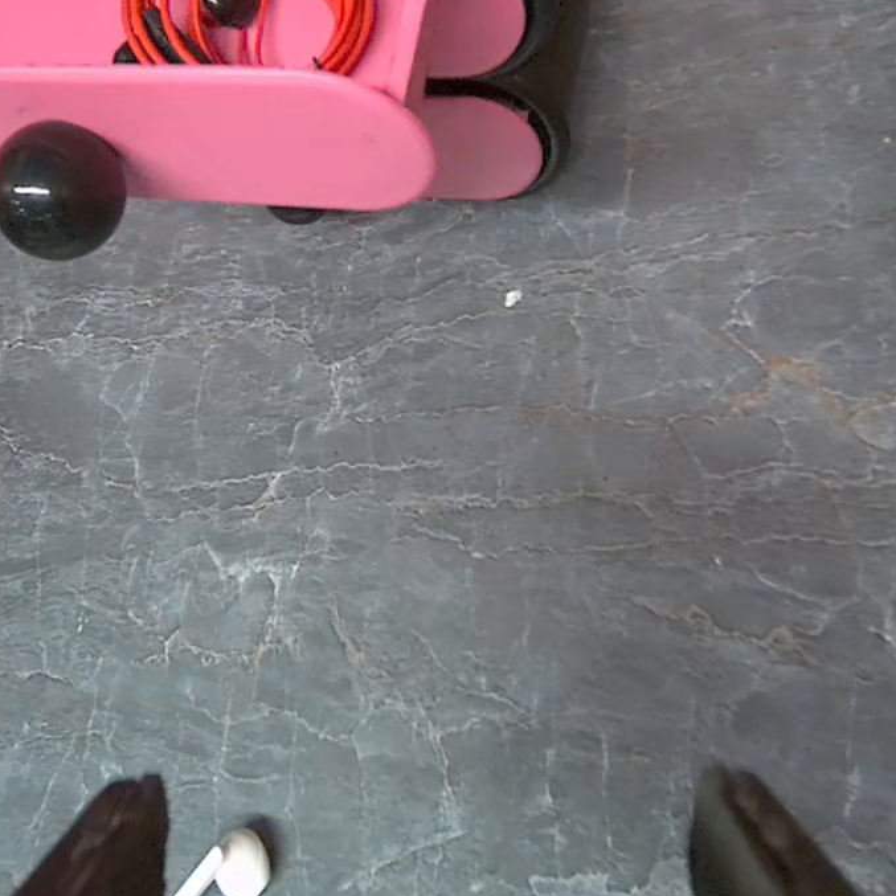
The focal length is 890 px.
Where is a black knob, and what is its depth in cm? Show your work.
Position in the image: (57, 170)
Edge pixels: (26, 251), (87, 130)
Apparent size = √((87 - 26)² + (251 - 130)²) = 136 px
Actual size ≈ 2.9 cm
Distance from the camera = focal length × actual size / apparent size = 890 × 2.9 / 136 = 19.0 cm
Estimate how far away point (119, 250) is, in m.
0.386
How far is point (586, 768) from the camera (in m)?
0.247
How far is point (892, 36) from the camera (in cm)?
35.8
